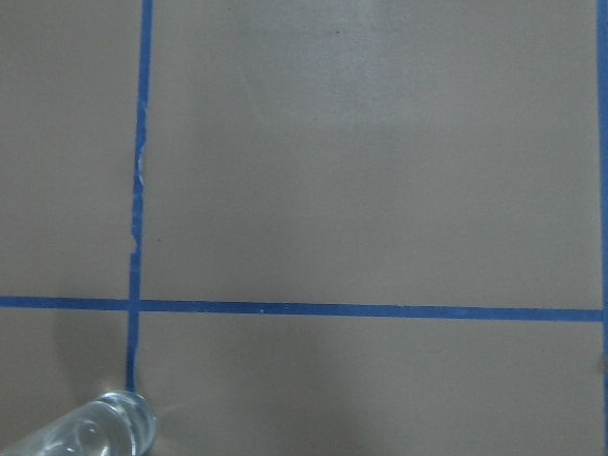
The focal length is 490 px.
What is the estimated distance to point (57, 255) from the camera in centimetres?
43.5

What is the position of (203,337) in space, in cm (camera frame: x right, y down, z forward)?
(-8.7, 9.5, 42.3)

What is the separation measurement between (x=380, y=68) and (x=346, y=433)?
1.032ft

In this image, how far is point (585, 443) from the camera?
39.9 cm

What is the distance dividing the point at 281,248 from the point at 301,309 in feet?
0.181

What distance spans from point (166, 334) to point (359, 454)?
19.3 cm

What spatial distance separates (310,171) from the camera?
42.6 centimetres

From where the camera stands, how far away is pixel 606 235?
407 mm

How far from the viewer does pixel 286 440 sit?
414 mm

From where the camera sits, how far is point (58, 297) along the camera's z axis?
0.433 m

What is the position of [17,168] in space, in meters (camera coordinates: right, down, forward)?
(-0.261, -0.054, 0.442)

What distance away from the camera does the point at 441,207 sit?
1.369ft

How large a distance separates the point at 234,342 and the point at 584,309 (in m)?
0.294

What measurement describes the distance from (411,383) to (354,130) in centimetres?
22.1

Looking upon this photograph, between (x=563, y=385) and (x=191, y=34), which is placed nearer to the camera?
(x=563, y=385)

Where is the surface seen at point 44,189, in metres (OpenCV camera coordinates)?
(-0.234, -0.035, 0.440)

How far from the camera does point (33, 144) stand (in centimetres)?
44.3

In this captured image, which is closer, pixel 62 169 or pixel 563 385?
pixel 563 385

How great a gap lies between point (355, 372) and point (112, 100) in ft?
1.057

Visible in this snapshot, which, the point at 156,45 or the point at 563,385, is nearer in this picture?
the point at 563,385

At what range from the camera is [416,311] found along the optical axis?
0.413 m
